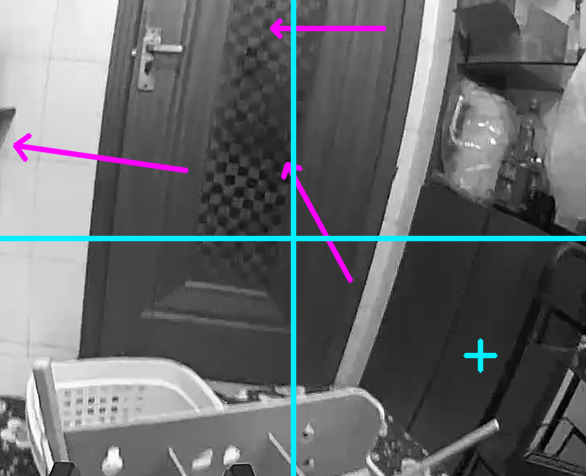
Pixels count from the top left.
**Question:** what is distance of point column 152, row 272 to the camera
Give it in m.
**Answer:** 1.45

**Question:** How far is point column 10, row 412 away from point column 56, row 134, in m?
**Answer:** 1.11

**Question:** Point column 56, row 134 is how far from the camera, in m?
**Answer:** 1.30

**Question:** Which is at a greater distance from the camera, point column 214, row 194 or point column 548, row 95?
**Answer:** point column 214, row 194

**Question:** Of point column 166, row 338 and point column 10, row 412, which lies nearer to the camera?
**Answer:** point column 10, row 412

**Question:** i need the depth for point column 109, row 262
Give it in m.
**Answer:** 1.40

